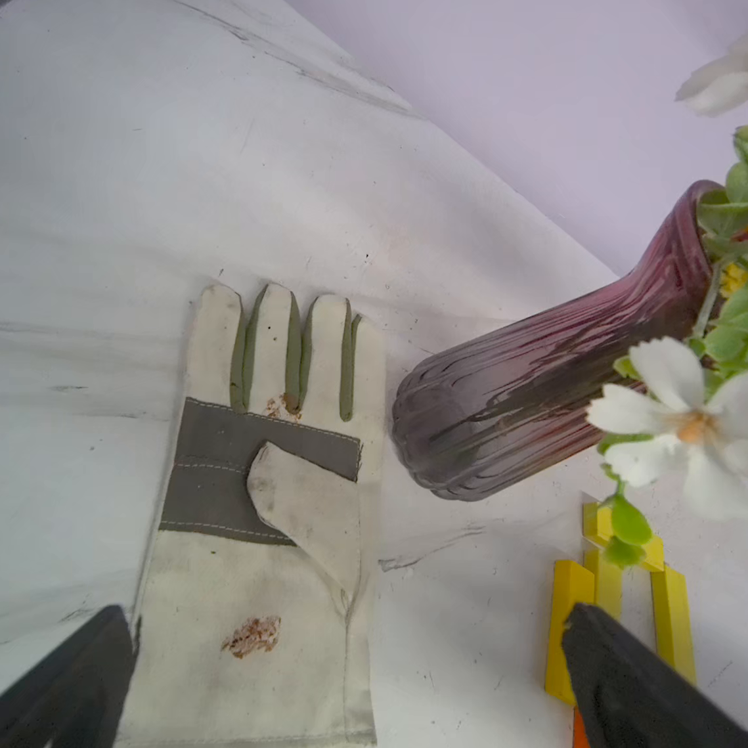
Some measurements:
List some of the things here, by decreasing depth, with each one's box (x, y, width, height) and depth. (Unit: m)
1. yellow block: [651, 567, 45, 117]; 0.392 m
2. yellow block: [584, 548, 39, 72]; 0.374 m
3. purple glass vase: [392, 181, 327, 320]; 0.274 m

